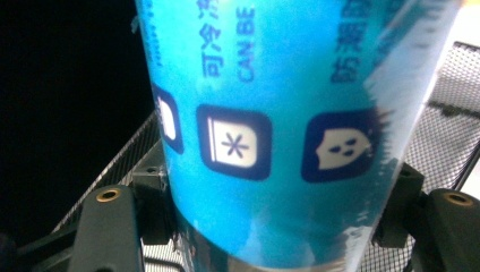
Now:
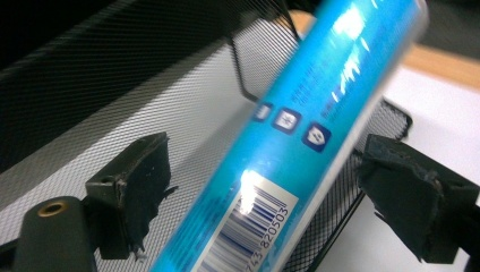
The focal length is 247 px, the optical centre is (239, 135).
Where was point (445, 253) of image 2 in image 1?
on the gripper
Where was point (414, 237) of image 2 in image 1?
on the gripper
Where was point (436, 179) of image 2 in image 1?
on the gripper
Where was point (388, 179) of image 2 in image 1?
on the gripper
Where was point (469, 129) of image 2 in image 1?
out of view
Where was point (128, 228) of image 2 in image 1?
on the gripper
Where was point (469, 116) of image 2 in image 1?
out of view
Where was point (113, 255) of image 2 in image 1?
on the gripper
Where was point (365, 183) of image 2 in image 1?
on the gripper
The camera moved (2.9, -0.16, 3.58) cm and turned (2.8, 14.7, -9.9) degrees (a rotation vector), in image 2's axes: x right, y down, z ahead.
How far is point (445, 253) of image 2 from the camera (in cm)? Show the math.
Same point in image 1: it moves with the camera, so can't triangulate
Depth ≈ 6.8 cm
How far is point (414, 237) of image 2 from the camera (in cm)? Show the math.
Same point in image 1: it moves with the camera, so can't triangulate
Depth ≈ 7.1 cm
